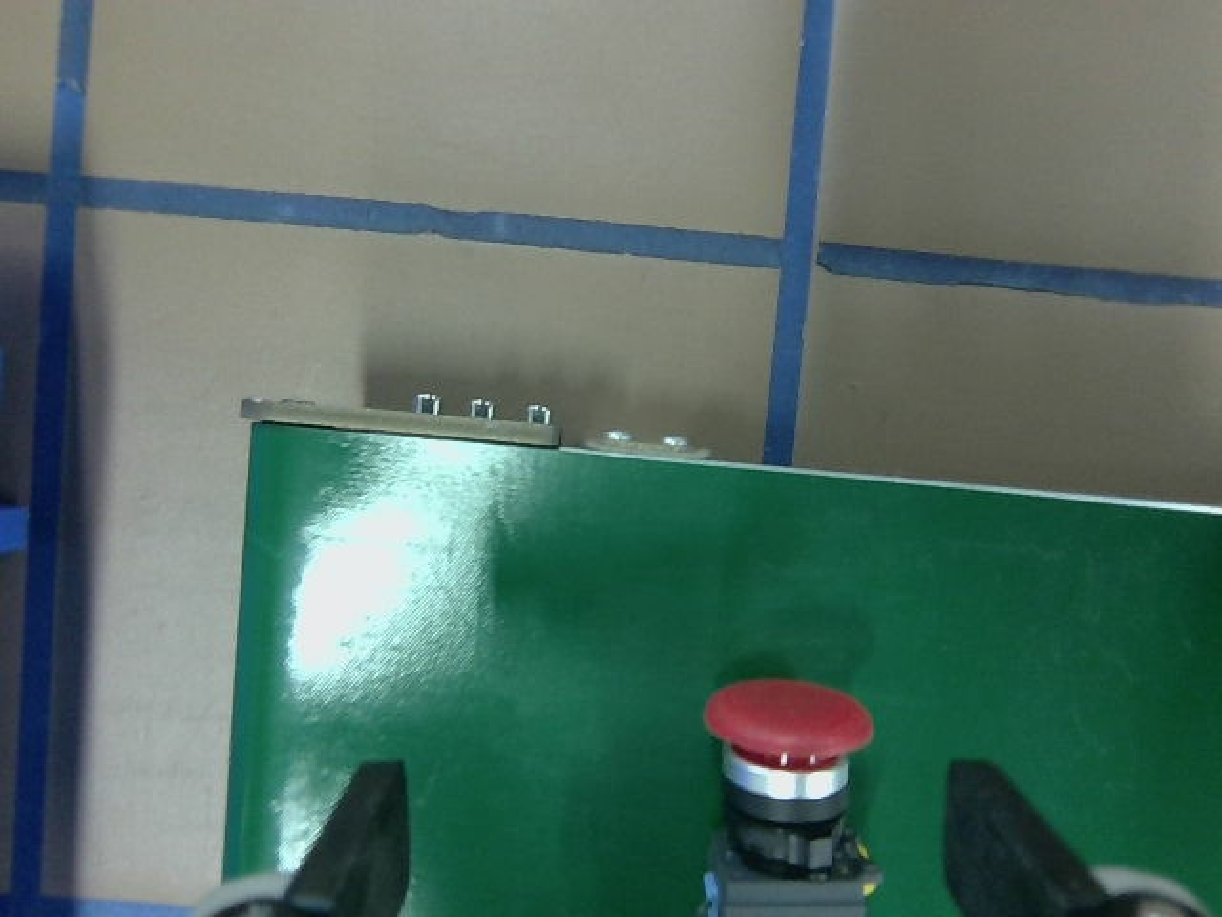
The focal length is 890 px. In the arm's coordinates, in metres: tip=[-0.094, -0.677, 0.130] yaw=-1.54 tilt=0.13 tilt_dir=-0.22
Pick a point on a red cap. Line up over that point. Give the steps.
Red cap: at (787, 725)
Spot straight below the gripper: (658, 687)
Gap right in the image ≈ 0.030 m
Gap up in the image ≈ -0.006 m
Image right, in the arm's axes = (cos(yaw), sin(yaw)) = (cos(-1.54), sin(-1.54)) = (0.031, -1.000)
Image up, in the arm's axes = (-sin(yaw), cos(yaw)) = (1.000, 0.031)
Move = gap right × image right + gap up × image up = 0.030 × (0.031, -1.000) + (-0.006) × (1.000, 0.031) = (-0.005, -0.030) m
Goal = tip + move = (-0.094, -0.677) + (-0.005, -0.030) = (-0.099, -0.707) m
Distance to move = √((-0.005)² + (-0.030)²) = 0.030 m
Lined up to begin with (within 0.02 m)? 0.030 ≥ 0.02, so no
